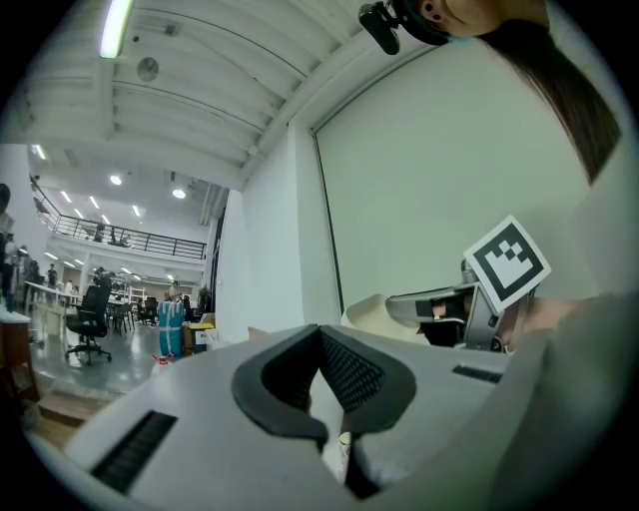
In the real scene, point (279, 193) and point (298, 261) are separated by 66.2 cm, point to point.
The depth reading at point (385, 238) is 64.0 cm.
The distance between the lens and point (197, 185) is 444.9 cm.
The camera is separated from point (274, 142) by 140.6 cm.
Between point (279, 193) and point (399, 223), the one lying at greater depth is point (279, 193).
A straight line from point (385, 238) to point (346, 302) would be 36.6 cm long.
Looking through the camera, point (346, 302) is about 72.5 cm away.
